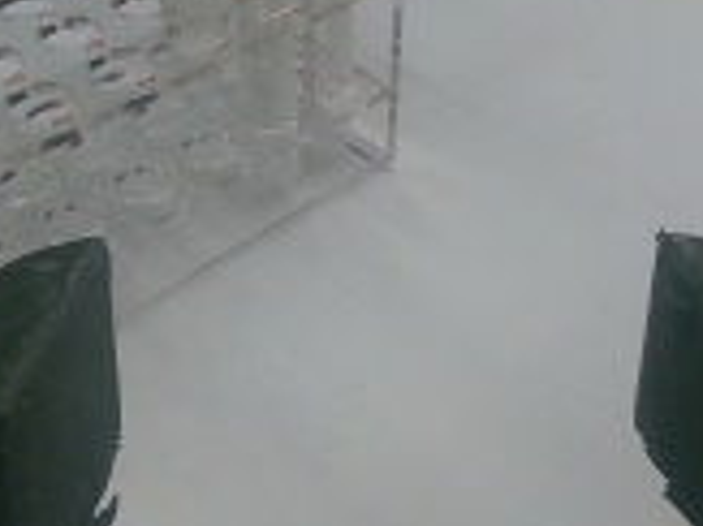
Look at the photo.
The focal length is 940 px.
- What is the distance between the camera and the point at (355, 446), in inches? Round it.
- 9 inches
- Compared with the point at (593, 53), is the point at (386, 252) closer to the camera? (yes/no)
- Yes
- So how far is the point at (282, 454) from the point at (45, 489), in inches? Round it.
- 6 inches
- What's the distance from my viewpoint to the point at (213, 84), in inches? Round it.
- 10 inches
- Depth reading at the point at (32, 174), in inches? Round it.
- 9 inches
- Which sits closer to the camera, the point at (282, 454) or the point at (45, 489), in this frame?
- The point at (45, 489)
